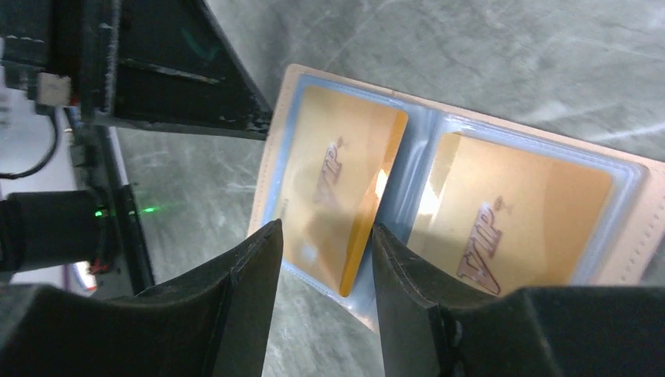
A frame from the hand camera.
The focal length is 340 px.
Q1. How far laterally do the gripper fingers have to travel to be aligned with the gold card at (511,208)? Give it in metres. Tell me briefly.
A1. 0.066 m to the right to line up with the gold card at (511,208).

